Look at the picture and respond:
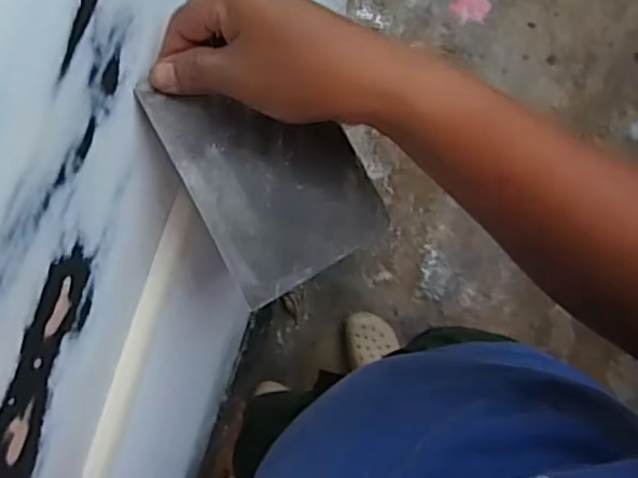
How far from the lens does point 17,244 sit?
0.987 feet

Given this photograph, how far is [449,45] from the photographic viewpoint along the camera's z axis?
1.54m

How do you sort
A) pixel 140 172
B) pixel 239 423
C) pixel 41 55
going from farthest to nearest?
1. pixel 239 423
2. pixel 140 172
3. pixel 41 55

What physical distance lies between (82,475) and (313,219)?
0.666 feet

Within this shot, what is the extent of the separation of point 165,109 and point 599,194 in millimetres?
234

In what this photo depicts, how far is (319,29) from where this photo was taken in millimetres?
320

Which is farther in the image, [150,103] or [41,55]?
[150,103]

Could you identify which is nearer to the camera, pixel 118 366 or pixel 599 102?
pixel 118 366

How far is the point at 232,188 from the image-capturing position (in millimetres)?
359

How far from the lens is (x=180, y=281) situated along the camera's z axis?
419 mm

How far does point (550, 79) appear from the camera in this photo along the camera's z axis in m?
1.56

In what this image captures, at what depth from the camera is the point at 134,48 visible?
35.7 cm

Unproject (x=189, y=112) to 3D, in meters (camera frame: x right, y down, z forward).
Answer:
(-0.073, -0.071, 0.365)

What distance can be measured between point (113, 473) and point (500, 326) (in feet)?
3.89

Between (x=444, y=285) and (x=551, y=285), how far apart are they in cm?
109.6

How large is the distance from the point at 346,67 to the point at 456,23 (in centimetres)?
134.2

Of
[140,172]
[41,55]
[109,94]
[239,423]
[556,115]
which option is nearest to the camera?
[41,55]

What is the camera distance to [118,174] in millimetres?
361

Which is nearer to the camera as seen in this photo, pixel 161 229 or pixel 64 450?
pixel 64 450

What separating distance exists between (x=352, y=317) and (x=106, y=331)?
3.553 ft

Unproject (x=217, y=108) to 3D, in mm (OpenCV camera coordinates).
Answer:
(-58, -75, 369)

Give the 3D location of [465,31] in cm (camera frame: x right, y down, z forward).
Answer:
(34.8, -49.5, 154.4)

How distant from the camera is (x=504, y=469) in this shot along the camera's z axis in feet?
1.11
